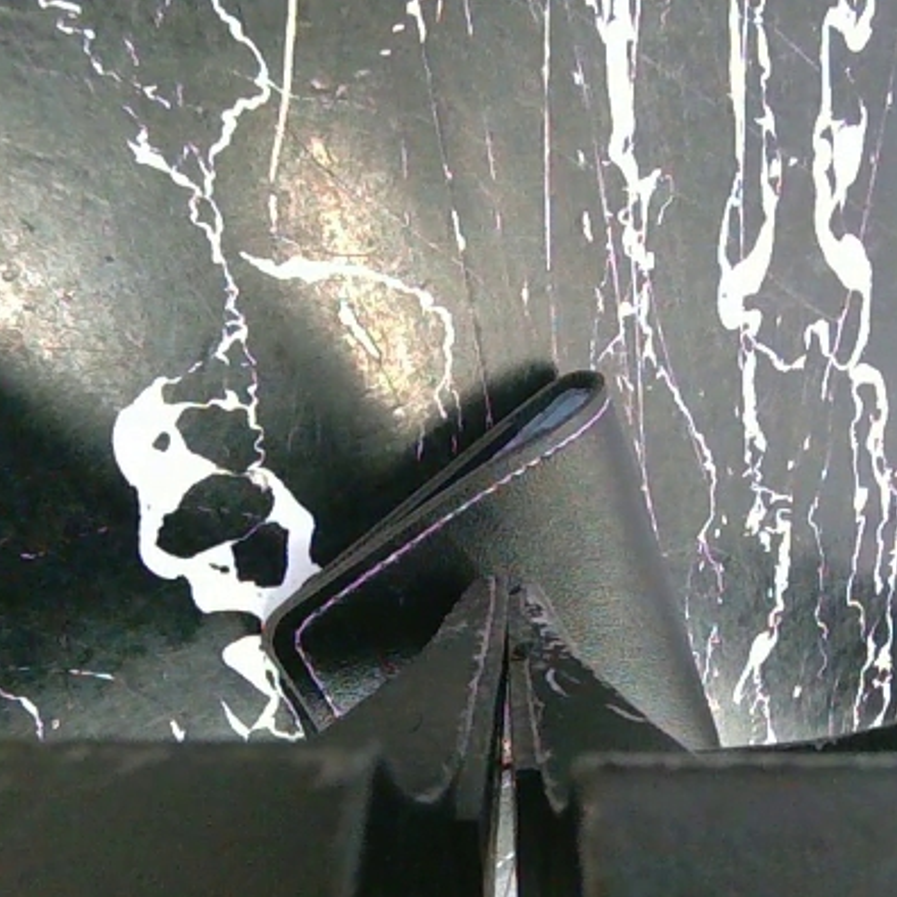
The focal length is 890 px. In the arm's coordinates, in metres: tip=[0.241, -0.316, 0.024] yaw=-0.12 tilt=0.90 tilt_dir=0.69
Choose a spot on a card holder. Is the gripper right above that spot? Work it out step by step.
Card holder: at (546, 514)
Spot straight below the gripper: (502, 602)
Offset right in the image ≈ 0.014 m
Offset up in the image ≈ 0.012 m
Image right, in the arm's axes = (cos(yaw), sin(yaw)) = (cos(-0.12), sin(-0.12)) = (0.993, -0.120)
Image up, in the arm's axes = (-sin(yaw), cos(yaw)) = (0.120, 0.993)
Move = offset right × image right + offset up × image up = 0.014 × (0.993, -0.120) + 0.012 × (0.120, 0.993) = (0.015, 0.010) m
Target = tip + move = (0.241, -0.316) + (0.015, 0.010) = (0.256, -0.306) m
Distance to move = √(0.015² + 0.010²) = 0.018 m
Lined up (within 0.02 m)? 0.018 < 0.02, so yes
